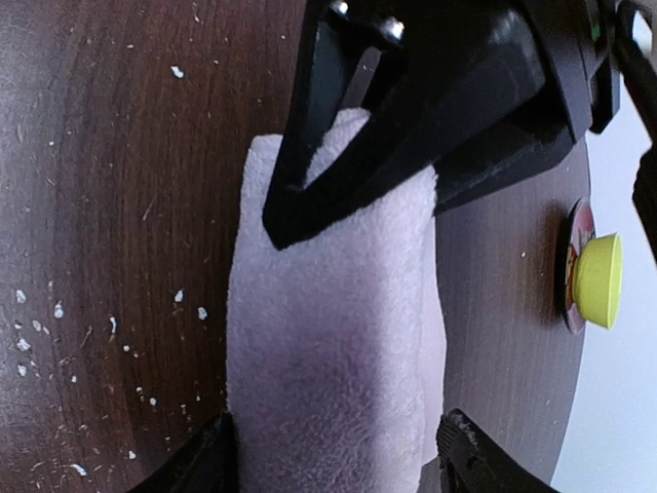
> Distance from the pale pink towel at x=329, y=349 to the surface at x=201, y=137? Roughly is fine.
80mm
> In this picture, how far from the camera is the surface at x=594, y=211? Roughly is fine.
421mm
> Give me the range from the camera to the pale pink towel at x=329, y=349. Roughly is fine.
80mm
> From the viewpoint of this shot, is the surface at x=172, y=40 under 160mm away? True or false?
True
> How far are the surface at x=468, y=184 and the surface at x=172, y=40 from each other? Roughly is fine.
107mm
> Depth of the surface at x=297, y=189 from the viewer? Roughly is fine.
90mm
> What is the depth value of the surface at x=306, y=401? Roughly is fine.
80mm
